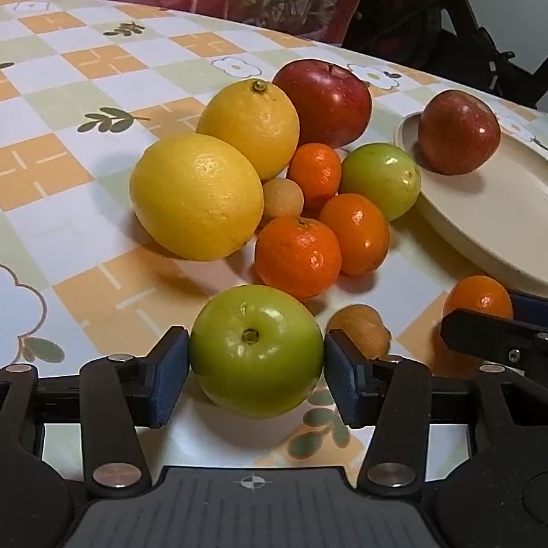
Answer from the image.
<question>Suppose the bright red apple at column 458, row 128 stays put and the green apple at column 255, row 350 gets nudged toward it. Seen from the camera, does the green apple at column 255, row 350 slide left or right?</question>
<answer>Right.</answer>
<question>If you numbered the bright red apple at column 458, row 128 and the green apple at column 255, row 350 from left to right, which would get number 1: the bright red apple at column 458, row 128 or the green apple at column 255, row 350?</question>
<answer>The green apple.</answer>
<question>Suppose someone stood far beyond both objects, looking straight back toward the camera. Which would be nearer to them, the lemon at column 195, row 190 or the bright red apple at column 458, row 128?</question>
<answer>The bright red apple.</answer>
